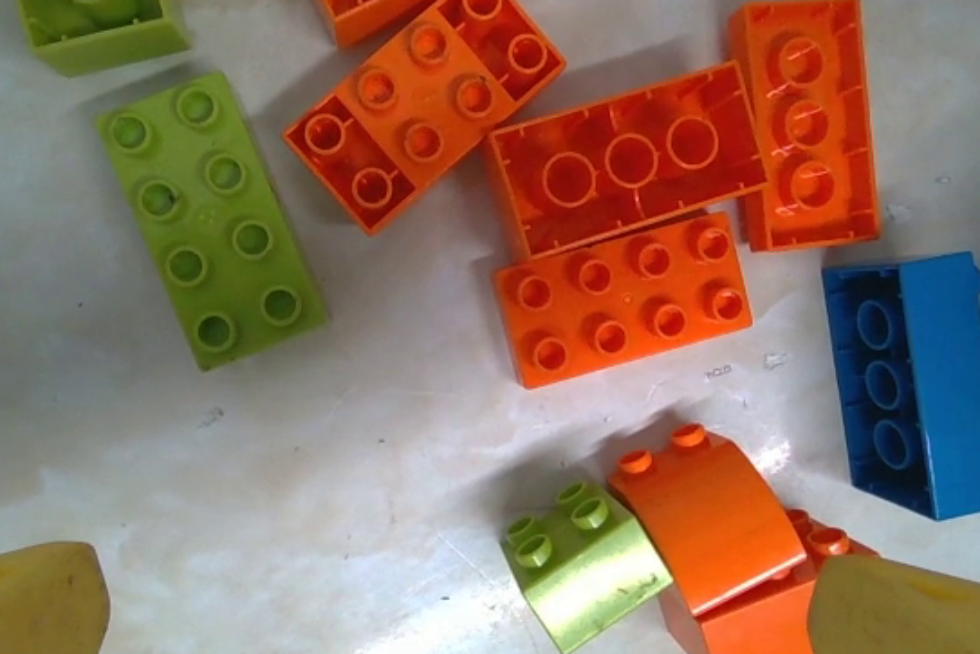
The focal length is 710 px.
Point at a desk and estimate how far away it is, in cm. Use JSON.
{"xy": [340, 483], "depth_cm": 18.8}
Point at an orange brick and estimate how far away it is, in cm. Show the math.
Location: (628, 176)
Edges: (502, 198), (751, 125)
Apparent size = √((751 - 502)² + (198 - 125)²) = 259 px
Real size ≈ 6.4 cm
Distance from the camera = focal length × real size / apparent size = 710 × 6.4 / 259 = 17.5 cm
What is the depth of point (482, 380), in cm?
19.0
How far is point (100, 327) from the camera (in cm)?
18.1
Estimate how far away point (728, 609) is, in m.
0.17
